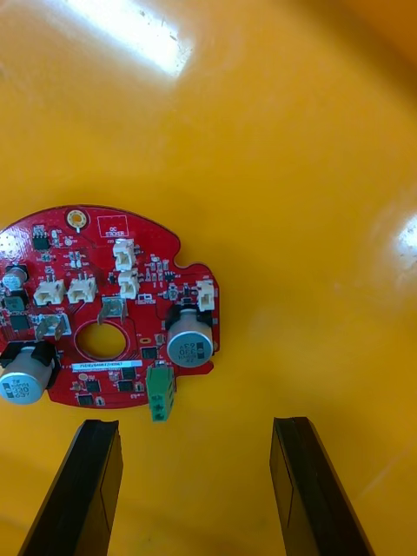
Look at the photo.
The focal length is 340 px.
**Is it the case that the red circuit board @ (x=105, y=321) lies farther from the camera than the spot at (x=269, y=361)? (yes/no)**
No

